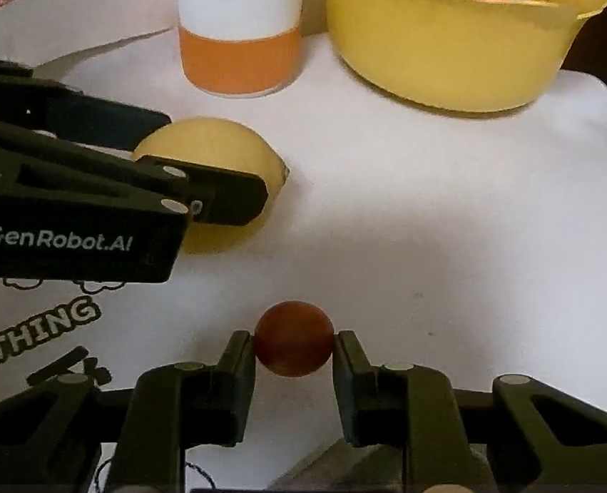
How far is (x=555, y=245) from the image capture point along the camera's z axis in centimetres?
26.3

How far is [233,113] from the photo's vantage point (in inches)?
12.64

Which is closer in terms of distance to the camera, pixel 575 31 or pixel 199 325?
pixel 199 325

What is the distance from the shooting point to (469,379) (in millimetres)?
204

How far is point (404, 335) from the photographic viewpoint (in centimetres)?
21.8

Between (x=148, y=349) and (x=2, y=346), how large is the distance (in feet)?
0.21

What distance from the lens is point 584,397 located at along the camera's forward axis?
0.653 feet

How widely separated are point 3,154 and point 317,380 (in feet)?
0.46

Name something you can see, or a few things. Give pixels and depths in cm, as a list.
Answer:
- small red fruit (293,348): 13.2 cm
- worktop (538,240): 26.5 cm

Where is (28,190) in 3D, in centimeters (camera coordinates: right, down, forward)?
(-5.4, -1.1, 9.5)

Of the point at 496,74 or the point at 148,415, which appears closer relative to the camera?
the point at 148,415

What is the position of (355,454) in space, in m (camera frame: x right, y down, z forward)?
(0.018, 0.070, 0.171)

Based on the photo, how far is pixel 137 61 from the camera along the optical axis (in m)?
0.34

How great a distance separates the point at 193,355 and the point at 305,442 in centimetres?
5.6

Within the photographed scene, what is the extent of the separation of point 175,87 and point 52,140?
0.23 meters

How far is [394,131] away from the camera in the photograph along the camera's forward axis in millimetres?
322

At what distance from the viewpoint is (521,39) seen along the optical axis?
0.874 feet

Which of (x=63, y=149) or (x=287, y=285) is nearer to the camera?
(x=63, y=149)
